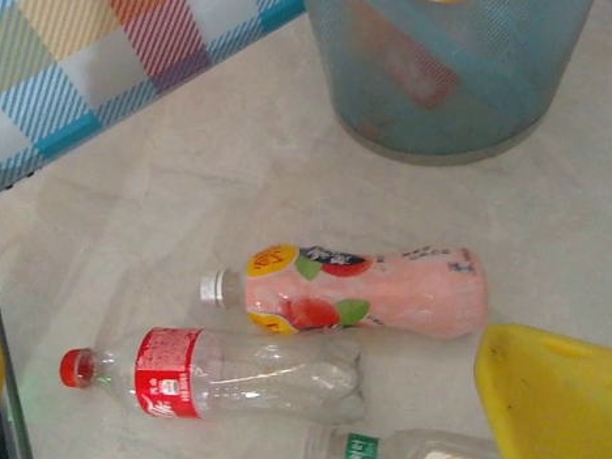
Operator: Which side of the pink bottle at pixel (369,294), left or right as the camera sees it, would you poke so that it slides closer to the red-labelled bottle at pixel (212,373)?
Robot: right
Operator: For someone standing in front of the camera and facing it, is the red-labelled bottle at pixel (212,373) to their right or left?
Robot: right
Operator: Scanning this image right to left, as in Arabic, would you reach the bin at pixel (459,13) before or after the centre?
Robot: before
